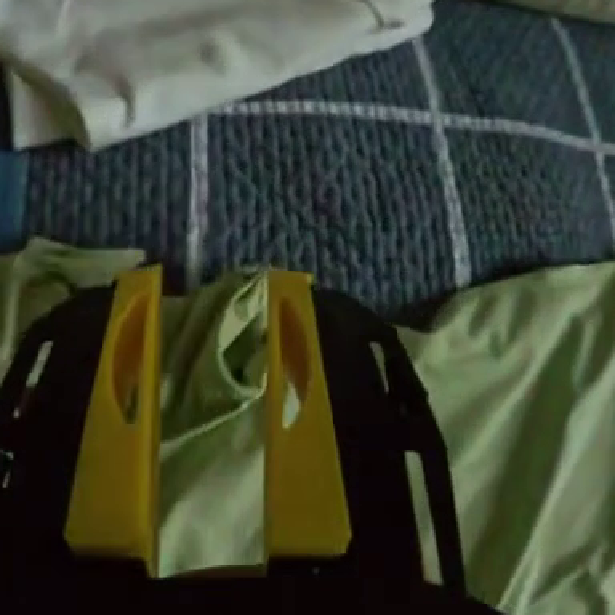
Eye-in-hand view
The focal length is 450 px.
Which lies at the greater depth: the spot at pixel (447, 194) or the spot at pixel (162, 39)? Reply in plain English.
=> Between the spot at pixel (447, 194) and the spot at pixel (162, 39), the object deeper in the scene is the spot at pixel (447, 194).
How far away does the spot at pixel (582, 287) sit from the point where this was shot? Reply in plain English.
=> Seen from the camera, the spot at pixel (582, 287) lies at a depth of 37.6 cm.
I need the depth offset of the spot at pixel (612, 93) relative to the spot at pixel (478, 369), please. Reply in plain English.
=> The offset in depth of the spot at pixel (612, 93) relative to the spot at pixel (478, 369) is 11.1 cm.
